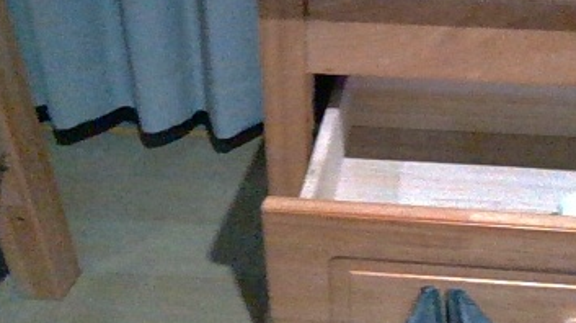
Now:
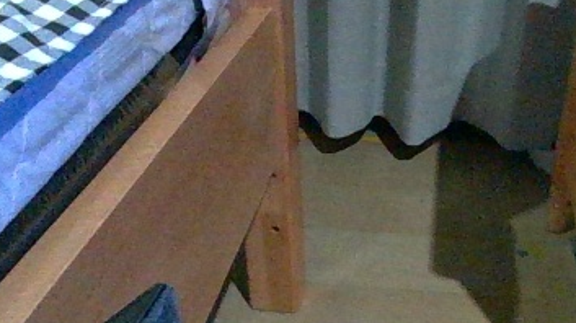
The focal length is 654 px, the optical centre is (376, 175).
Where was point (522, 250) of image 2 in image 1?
hidden
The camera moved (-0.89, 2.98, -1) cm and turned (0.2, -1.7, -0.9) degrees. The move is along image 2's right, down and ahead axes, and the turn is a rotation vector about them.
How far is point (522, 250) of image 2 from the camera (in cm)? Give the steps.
Same point in image 1: hidden, so can't triangulate
Depth ≈ 91.5 cm
